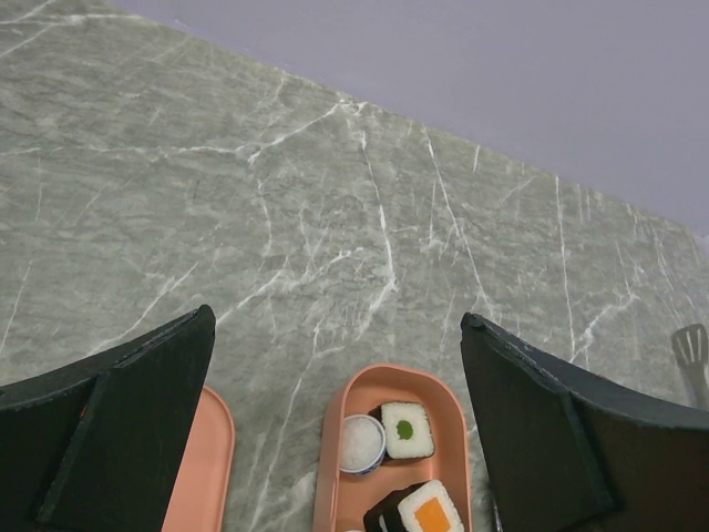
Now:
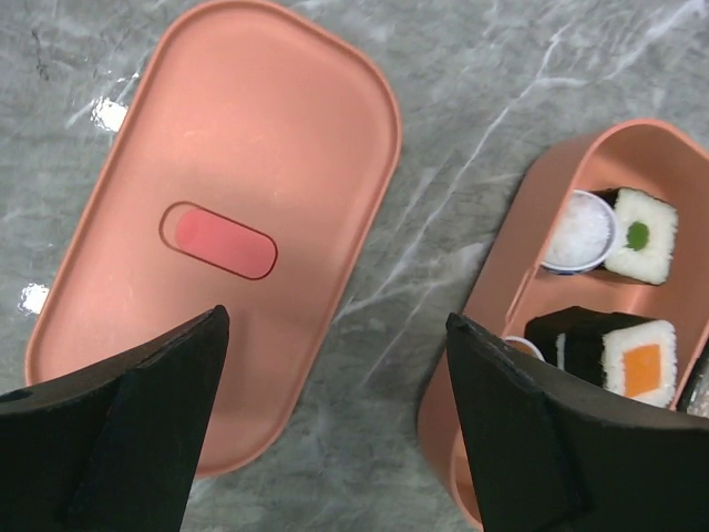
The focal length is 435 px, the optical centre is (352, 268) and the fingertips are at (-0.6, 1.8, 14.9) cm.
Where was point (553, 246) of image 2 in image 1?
[350, 458]
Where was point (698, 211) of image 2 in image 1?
[435, 401]
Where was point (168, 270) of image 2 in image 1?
out of view
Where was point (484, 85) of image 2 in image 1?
[281, 370]
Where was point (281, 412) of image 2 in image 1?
out of view
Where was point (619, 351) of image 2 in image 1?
[411, 512]
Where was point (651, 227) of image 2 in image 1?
[411, 421]
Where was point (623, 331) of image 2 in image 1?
[408, 498]
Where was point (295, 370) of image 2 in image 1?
out of view
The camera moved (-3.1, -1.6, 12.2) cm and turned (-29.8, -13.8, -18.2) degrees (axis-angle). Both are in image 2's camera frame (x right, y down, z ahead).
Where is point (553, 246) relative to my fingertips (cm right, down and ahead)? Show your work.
Match in image 1: (350, 458)
Lens distortion: small
With the camera's turn undone = (350, 458) rotated by (29.8, 13.8, 18.2) degrees = (432, 231)
Parallax in x = 432 - 553 = -121 px
Pixels from centre = 432 - 352 = 80 px
Depth = (focal length * move right - pixels from centre * move ahead) / parallax = (435 * (-3.1) - 80 * 12.2) / (-121) = (-1348.5 - 976) / (-121) = -2324.5 / (-121) = 19.2 cm
Right of the camera = (x - centre x) * depth / focal length = (553 - 352) * 19.2 / 435 = 8.9 cm
Down from the camera = (y - centre y) * depth / focal length = (246 - 268) * 19.2 / 435 = -1.0 cm
Offset = (right, down, depth) - fingertips = (8.9, -1.0, 19.2) - (-0.6, 1.8, 14.9) = (9.5, -2.8, 4.3) cm
Would closing now pinch that exact spot? no
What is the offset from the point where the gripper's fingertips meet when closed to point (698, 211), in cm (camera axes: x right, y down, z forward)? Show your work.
Match in image 1: (435, 401)
Lens distortion: small
With the camera's turn undone = (435, 401) rotated by (29.8, 13.8, 18.2) degrees = (534, 211)
Parallax in x = 534 - 698 = -164 px
Pixels from centre = 534 - 352 = 182 px
Depth = (focal length * move right - pixels from centre * move ahead) / parallax = (435 * (-3.1) - 182 * 12.2) / (-164) = (-1348.5 - 2220.4) / (-164) = -3568.9 / (-164) = 21.8 cm
Right of the camera ≈ 17.6 cm
Down from the camera ≈ -2.9 cm
Offset = (right, down, depth) - fingertips = (17.6, -2.9, 21.8) - (-0.6, 1.8, 14.9) = (18.2, -4.7, 6.9) cm
Would closing now pinch that exact spot? no
